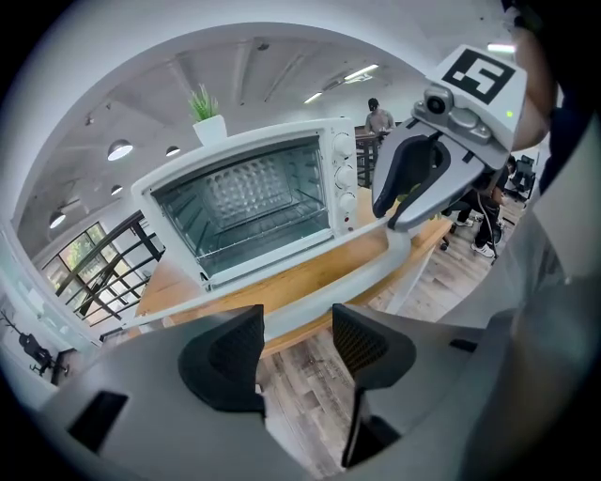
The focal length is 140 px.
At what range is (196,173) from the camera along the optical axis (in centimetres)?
19.8

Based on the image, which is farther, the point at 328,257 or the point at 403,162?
the point at 328,257

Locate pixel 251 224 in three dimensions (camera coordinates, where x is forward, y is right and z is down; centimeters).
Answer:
(45.6, -16.0, -4.0)

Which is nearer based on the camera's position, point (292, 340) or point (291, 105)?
point (292, 340)

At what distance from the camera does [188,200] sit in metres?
0.298

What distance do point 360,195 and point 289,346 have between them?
1.815 feet

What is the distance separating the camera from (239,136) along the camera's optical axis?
17.7cm

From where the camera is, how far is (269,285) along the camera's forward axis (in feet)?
0.922

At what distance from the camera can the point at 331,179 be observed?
0.273m

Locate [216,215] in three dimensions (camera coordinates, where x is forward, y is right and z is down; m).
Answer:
(0.450, -0.289, -0.074)

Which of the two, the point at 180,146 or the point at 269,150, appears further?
the point at 180,146

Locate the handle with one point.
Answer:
[319,292]

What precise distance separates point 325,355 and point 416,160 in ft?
3.091

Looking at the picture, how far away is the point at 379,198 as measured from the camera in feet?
0.399

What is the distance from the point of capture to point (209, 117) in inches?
6.87

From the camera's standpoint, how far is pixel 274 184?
0.473m

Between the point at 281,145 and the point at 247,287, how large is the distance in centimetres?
29.1

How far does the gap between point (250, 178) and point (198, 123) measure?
26.6 cm
